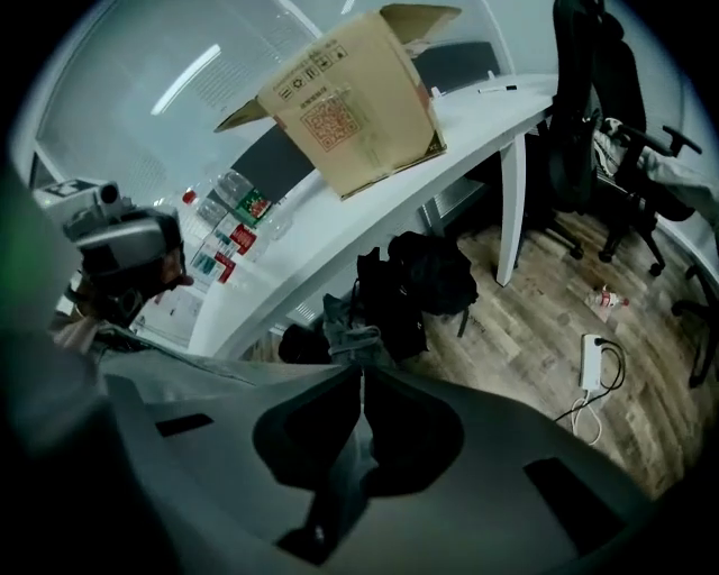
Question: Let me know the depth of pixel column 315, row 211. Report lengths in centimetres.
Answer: 34.7

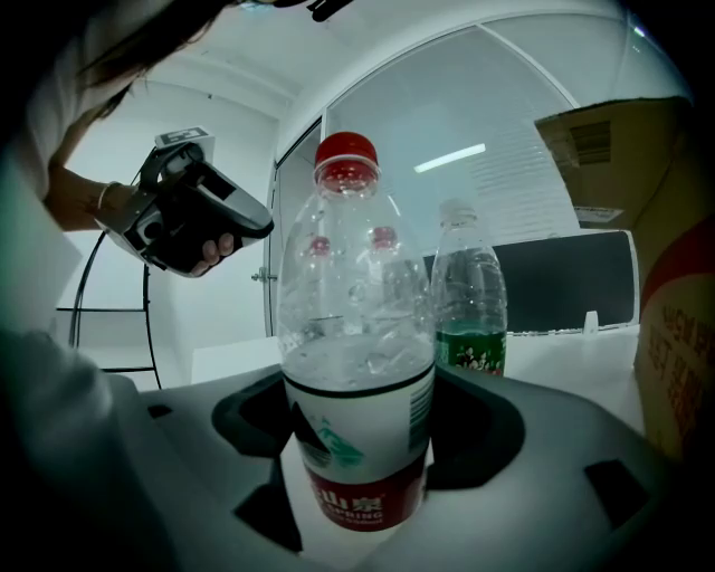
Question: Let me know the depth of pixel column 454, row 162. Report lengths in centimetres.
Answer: 52.8

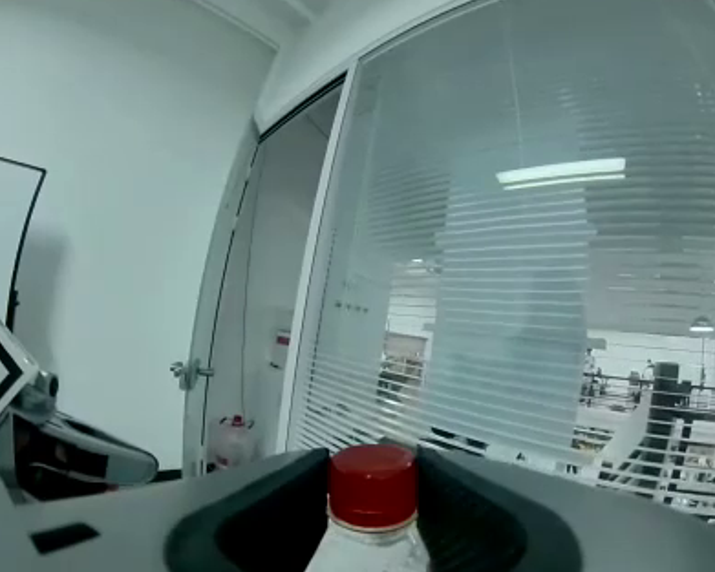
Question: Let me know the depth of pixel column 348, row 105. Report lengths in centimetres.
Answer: 101.8

